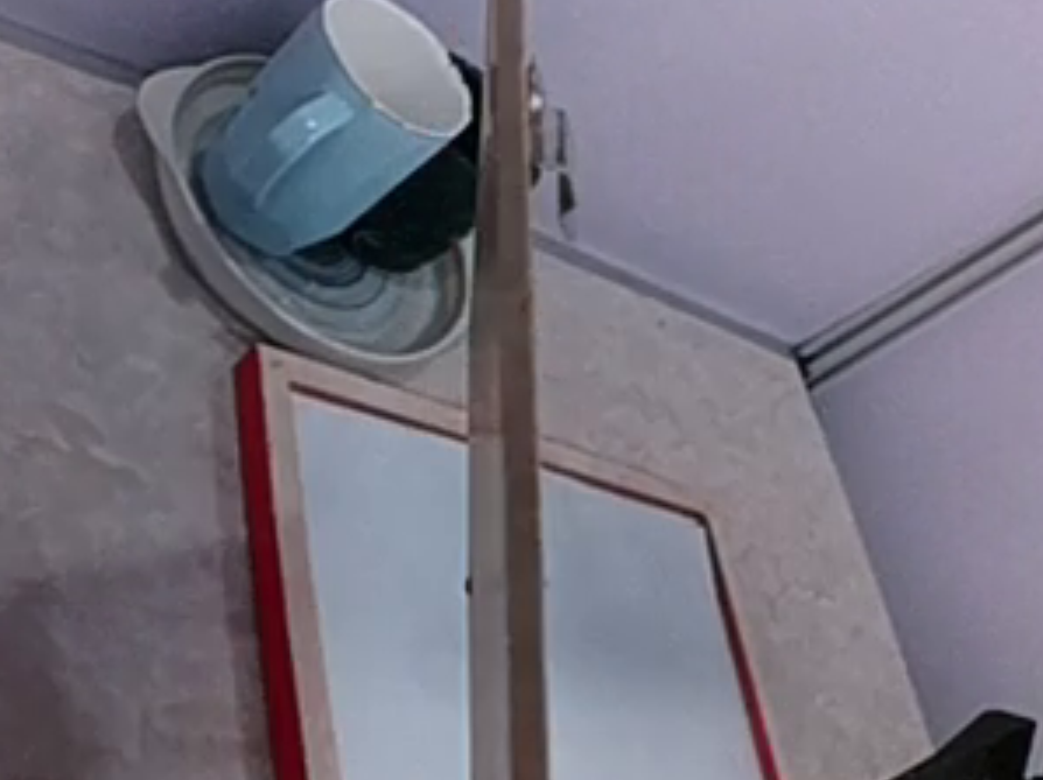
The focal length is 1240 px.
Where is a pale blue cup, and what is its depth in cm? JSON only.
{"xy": [355, 99], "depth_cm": 47.4}
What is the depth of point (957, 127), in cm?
81.1
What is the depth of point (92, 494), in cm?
44.6
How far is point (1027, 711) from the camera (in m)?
0.914
